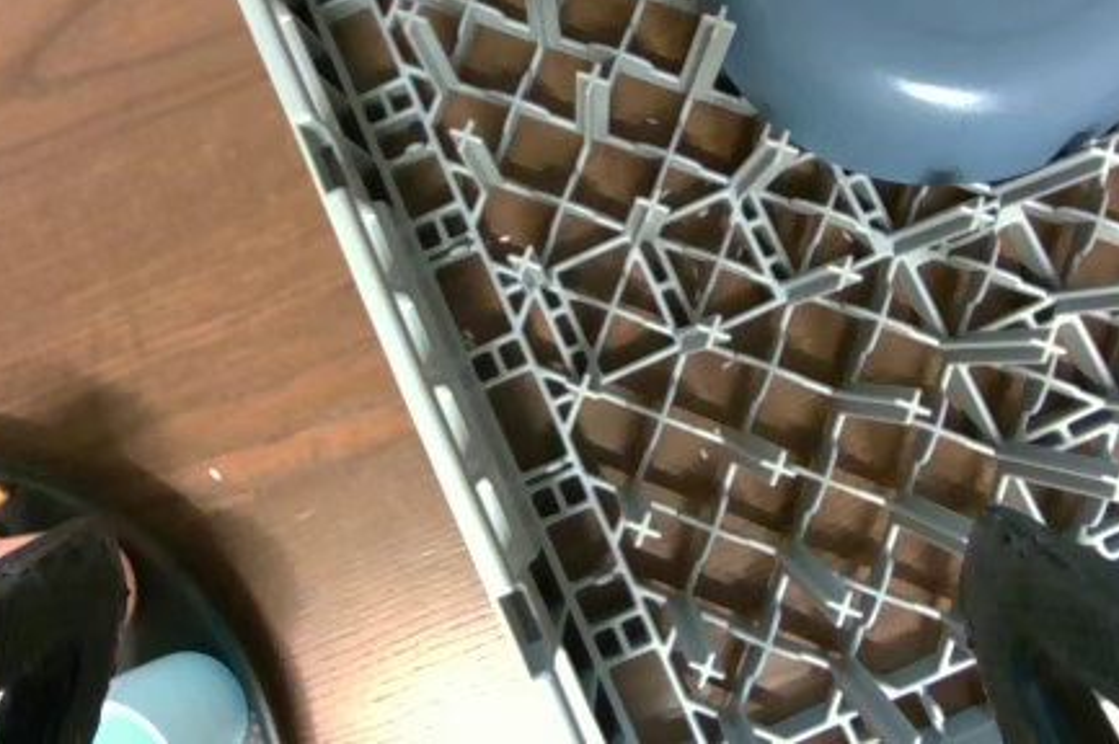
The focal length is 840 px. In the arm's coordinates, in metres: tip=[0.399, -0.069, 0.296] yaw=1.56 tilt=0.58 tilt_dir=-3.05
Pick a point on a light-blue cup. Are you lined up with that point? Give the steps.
Light-blue cup: pixel (177, 696)
Where the gripper would land: (580, 443)
Offset right in the picture ≈ -0.162 m
Offset up in the picture ≈ -0.100 m
Picture right, in the arm's axes = (cos(yaw), sin(yaw)) = (cos(1.56), sin(1.56)) = (0.011, 1.000)
Picture up, in the arm's axes = (-sin(yaw), cos(yaw)) = (-1.000, 0.011)
Move = offset right * picture right + offset up * picture up = -0.162 * (0.011, 1.000) + (-0.100) * (-1.000, 0.011) = (0.098, -0.163) m
Goal = tip + move = (0.399, -0.069) + (0.098, -0.163) = (0.497, -0.232) m
Distance to move = sqrt(0.098^2 + (-0.163)^2) = 0.190 m
Lined up (within 0.02 m)? 0.190 >= 0.02, so no
